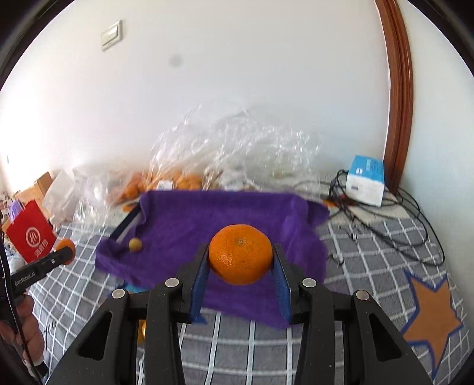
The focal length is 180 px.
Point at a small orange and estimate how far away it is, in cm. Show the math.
Pixel: (240, 254)
Edge pixels: (209, 254), (272, 254)
Apparent size = 272 - 209 = 63 px
Physical size ≈ 3.6 cm
Depth = focal length * physical size / apparent size = 180 * 3.6 / 63 = 10.3 cm
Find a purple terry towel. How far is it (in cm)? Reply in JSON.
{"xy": [180, 221], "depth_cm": 34.2}
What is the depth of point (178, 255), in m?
0.273
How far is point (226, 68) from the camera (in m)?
0.354
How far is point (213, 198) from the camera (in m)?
0.359
